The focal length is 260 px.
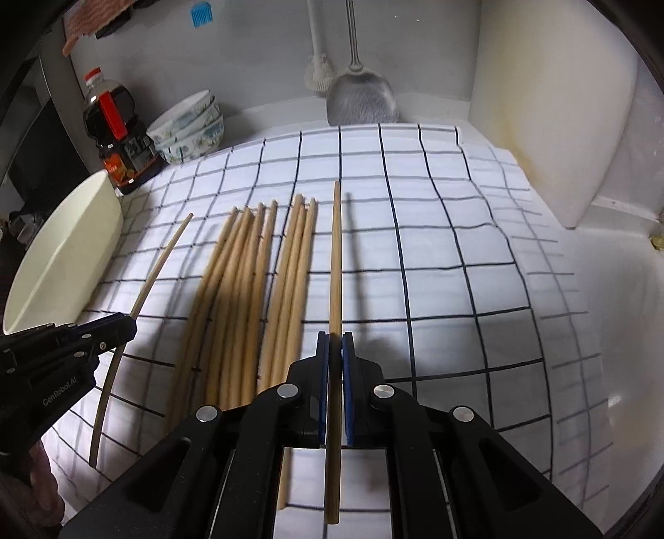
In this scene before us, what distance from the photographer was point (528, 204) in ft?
0.674

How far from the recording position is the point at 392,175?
24.0 cm

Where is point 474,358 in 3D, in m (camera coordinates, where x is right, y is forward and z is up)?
(0.086, 0.134, -0.046)

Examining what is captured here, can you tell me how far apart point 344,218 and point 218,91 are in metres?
0.342

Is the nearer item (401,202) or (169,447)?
(169,447)

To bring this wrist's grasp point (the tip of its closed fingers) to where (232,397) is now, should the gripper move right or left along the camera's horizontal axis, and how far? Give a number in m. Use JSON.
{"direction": "left", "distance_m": 0.061}

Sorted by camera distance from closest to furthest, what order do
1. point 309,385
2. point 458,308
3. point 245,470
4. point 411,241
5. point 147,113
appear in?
point 245,470 → point 309,385 → point 458,308 → point 411,241 → point 147,113

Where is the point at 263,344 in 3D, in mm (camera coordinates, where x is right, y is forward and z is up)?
(-45, 157, -39)

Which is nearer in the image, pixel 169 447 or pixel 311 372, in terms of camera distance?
pixel 169 447

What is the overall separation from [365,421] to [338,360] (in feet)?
0.147

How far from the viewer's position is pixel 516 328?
0.451 ft

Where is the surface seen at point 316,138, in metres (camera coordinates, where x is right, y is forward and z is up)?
(-0.020, 0.267, 0.170)

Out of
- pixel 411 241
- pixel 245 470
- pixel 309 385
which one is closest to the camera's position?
pixel 245 470

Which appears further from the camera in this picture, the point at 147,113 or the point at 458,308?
the point at 147,113

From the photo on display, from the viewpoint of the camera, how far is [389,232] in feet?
0.643

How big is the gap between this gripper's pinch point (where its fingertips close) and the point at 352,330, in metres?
0.031

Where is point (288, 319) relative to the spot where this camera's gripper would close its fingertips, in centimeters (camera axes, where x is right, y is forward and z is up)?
(-3.0, 3.5, 1.2)

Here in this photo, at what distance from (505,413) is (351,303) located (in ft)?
0.406

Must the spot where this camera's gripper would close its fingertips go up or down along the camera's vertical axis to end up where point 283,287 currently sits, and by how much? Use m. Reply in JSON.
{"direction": "up", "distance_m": 0.034}

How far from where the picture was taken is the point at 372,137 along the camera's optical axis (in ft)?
0.845

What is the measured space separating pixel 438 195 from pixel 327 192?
0.106m

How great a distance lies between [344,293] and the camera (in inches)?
6.79

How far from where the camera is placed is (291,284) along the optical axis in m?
0.179

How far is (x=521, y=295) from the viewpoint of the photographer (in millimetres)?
148

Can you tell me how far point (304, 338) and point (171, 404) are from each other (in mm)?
108

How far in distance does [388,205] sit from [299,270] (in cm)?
9.8

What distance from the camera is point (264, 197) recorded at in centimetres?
24.3
